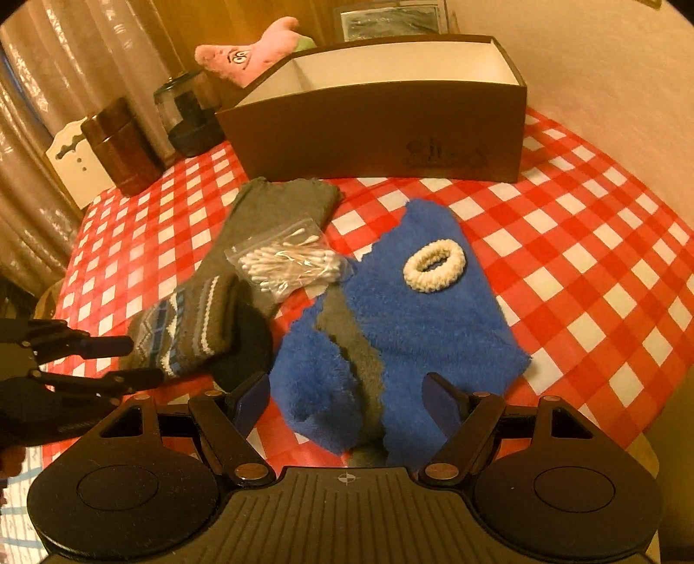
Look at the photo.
Tell me the distance between the camera and the fuzzy blue cloth at 434,321. Measure in centimeters.
=> Approximately 20.4 cm.
Tell me the distance between the camera and the surface at 215,352. Measure in centimeters.
=> Approximately 23.6 cm.
Tell me the distance between the camera and the surface at 285,464. Measure in centimeters.
=> Approximately 20.9 cm.
Tell me the distance between the camera and the surface at 168,511. Measure in centimeters.
=> Approximately 4.1 cm.
Tell me the distance between the camera and the pink plush toy at 256,52. Measure in centimeters.
=> Approximately 45.1 cm.
Tell me the distance between the camera and the surface at 114,118. Measure in centimeters.
=> Approximately 40.1 cm.
What's the range from the camera to the red-and-white checked tablecloth at 586,243? Measure in centimeters.
=> Approximately 24.6 cm.
